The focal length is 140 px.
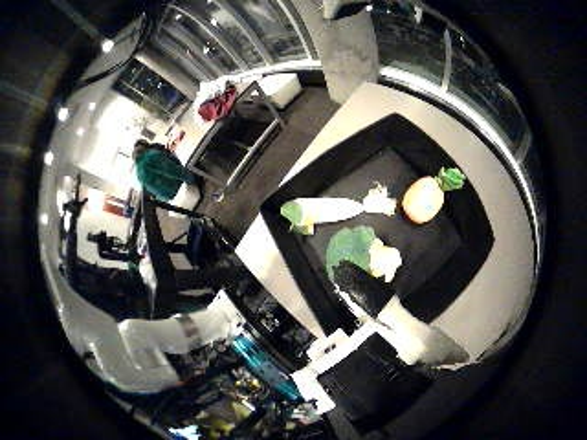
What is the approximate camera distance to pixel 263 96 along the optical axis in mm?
1014

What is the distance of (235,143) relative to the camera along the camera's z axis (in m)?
1.505

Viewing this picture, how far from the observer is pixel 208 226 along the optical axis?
3.734 ft

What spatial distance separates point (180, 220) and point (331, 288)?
2.418m

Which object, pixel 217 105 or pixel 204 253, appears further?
pixel 204 253

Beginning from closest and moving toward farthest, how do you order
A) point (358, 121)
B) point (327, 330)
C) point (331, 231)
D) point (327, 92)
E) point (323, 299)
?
point (327, 330), point (323, 299), point (331, 231), point (358, 121), point (327, 92)

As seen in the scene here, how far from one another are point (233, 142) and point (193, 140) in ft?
2.092

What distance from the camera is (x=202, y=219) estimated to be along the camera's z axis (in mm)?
1168

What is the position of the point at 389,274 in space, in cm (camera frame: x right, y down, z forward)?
(21.8, 12.7, 25.1)

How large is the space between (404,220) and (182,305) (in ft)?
4.201

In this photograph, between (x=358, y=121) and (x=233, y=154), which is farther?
(x=233, y=154)

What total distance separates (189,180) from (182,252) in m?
0.986

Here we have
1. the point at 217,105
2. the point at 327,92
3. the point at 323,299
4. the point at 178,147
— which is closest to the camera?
the point at 323,299

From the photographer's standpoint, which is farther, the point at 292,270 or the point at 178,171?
the point at 178,171

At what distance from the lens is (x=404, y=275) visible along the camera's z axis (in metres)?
0.255

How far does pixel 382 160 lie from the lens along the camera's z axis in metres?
0.336

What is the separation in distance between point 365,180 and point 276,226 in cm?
27.1

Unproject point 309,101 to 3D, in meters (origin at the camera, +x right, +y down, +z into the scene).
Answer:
(0.230, -1.506, 1.457)

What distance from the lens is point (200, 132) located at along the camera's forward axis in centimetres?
93.5

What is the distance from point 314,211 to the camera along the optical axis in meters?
0.288

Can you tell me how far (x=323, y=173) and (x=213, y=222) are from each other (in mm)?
1206

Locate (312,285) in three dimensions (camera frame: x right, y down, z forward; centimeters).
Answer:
(4.6, 14.9, 28.0)

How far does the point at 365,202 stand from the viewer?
1.062ft
